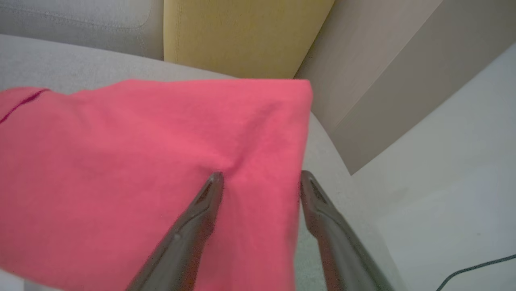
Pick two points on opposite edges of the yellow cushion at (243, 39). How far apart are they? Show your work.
Actual size ≈ 31.5 cm
Edge pixels: (163, 39), (314, 39)
Apparent size = 314 - 163 = 151 px
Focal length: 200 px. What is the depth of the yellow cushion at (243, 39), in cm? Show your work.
Depth = focal length · actual size / apparent size = 200 · 31.5 / 151 = 41.7 cm
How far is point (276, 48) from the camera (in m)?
0.42
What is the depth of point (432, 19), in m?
0.26
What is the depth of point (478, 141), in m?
0.34
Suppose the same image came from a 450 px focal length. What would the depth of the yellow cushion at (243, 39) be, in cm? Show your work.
Depth = focal length · actual size / apparent size = 450 · 31.5 / 151 = 93.9 cm
